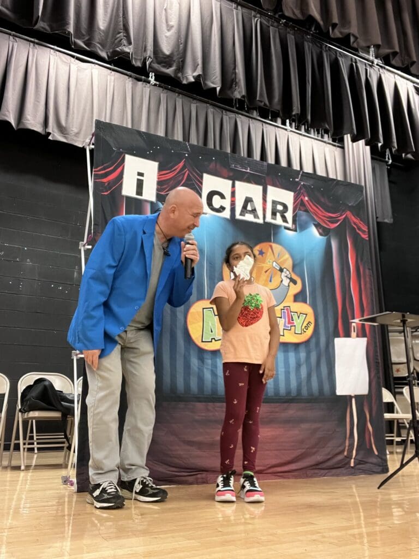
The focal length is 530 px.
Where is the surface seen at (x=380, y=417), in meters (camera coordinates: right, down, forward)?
(1.18, 0.95, 3.67)

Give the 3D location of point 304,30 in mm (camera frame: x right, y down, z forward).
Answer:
(846, -2227, 4766)

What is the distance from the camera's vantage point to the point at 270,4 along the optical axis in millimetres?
3998

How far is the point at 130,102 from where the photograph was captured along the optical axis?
571cm

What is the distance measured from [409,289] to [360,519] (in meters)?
6.45

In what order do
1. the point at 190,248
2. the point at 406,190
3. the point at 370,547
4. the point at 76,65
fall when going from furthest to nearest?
1. the point at 406,190
2. the point at 76,65
3. the point at 190,248
4. the point at 370,547

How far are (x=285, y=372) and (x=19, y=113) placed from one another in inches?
142

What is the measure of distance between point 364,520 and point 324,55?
3.96 m

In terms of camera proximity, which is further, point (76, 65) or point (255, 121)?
point (255, 121)

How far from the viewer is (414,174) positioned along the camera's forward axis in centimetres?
830

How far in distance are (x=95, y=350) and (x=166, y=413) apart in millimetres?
800

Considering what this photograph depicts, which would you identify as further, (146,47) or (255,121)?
(255,121)

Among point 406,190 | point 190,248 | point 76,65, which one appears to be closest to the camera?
point 190,248

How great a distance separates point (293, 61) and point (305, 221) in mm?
1687

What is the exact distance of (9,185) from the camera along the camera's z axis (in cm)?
575

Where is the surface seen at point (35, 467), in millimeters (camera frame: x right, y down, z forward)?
(-1372, 1479, 4195)

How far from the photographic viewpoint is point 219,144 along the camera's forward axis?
618cm

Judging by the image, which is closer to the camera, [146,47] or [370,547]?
[370,547]

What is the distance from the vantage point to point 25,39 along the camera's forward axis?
5266 millimetres

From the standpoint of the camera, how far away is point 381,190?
7.66 metres

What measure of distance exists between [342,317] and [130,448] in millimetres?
1822

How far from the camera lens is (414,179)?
326 inches

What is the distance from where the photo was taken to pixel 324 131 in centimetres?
654
